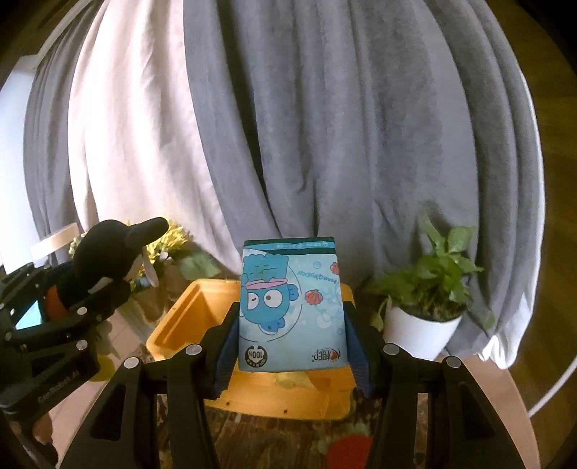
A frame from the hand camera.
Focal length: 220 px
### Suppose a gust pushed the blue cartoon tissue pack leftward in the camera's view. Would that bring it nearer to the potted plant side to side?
no

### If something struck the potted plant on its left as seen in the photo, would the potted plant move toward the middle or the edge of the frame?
the edge

